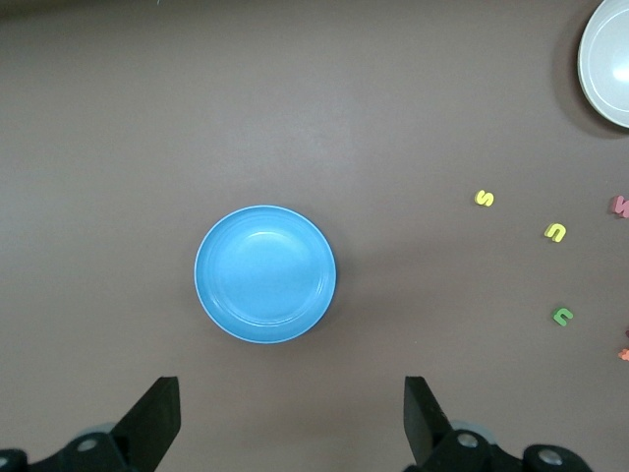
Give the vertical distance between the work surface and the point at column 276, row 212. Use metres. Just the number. 0.017
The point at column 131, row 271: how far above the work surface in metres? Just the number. 0.000
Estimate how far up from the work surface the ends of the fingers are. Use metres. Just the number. 0.393
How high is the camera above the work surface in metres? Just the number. 0.549
